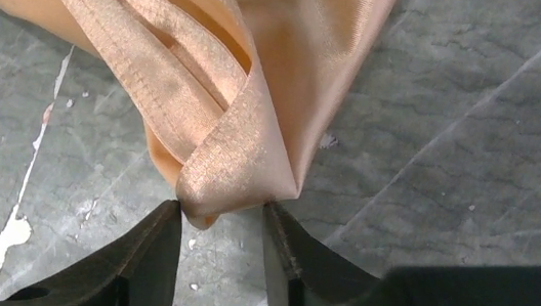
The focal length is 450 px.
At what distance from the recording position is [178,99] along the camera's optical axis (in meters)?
0.144

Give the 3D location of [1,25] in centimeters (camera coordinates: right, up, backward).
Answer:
(-12.4, 5.9, -19.5)

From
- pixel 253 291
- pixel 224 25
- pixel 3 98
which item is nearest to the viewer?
pixel 224 25

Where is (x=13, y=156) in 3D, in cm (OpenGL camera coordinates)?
(-11.8, -0.1, -19.6)

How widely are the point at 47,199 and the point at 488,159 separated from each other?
0.589 feet

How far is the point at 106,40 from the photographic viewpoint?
5.71 inches

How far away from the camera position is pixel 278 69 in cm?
15.3

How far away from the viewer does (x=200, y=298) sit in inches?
7.08

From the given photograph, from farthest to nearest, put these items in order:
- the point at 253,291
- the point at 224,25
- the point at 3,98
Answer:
the point at 3,98 → the point at 253,291 → the point at 224,25

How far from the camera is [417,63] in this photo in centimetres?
16.2

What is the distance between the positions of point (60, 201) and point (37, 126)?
0.035 metres

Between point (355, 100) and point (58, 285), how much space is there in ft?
0.395

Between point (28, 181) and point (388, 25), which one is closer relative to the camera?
point (388, 25)

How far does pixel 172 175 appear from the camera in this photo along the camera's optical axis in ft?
0.508

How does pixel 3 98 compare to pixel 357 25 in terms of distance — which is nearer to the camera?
pixel 357 25

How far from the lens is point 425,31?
0.527 feet

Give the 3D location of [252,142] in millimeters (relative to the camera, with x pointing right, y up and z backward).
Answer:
(-6, 3, -135)

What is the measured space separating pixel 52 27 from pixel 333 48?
0.110m

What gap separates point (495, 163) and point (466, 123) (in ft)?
0.054

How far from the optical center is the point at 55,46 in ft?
0.623

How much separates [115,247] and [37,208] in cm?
11.8

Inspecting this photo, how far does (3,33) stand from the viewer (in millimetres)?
195

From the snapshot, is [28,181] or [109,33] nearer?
[109,33]
